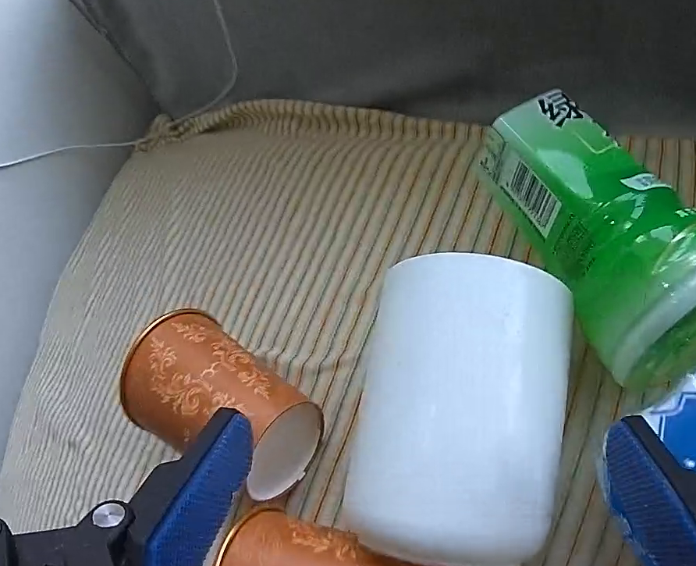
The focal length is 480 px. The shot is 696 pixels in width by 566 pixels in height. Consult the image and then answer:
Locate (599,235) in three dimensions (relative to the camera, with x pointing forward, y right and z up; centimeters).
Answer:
(14.3, 8.2, 1.6)

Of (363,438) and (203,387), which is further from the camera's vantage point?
(203,387)

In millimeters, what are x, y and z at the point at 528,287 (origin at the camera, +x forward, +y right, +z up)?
(142, 56, -1)

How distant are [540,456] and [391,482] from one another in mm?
45

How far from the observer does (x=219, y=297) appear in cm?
30.4

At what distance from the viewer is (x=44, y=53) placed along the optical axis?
1.307 ft

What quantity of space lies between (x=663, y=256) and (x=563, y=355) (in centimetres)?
4.6

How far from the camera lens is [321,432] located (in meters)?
0.219

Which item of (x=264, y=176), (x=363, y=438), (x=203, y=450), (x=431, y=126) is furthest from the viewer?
(x=264, y=176)

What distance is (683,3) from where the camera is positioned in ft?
0.544

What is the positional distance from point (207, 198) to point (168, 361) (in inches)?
7.35

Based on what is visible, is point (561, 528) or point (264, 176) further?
point (264, 176)

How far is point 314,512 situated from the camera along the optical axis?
0.207 meters

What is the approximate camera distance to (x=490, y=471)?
123mm

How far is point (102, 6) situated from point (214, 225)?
275 millimetres

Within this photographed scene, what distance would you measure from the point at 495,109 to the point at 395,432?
0.224m

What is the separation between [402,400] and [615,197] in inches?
3.86

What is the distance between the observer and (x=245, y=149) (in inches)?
14.55

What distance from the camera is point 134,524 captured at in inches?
2.72

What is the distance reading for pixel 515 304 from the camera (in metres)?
0.140

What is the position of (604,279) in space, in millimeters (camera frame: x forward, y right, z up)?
(139, 82, 1)

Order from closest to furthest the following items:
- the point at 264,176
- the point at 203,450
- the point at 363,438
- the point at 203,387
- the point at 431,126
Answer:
the point at 203,450
the point at 363,438
the point at 203,387
the point at 431,126
the point at 264,176

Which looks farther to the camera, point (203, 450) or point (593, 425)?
point (593, 425)
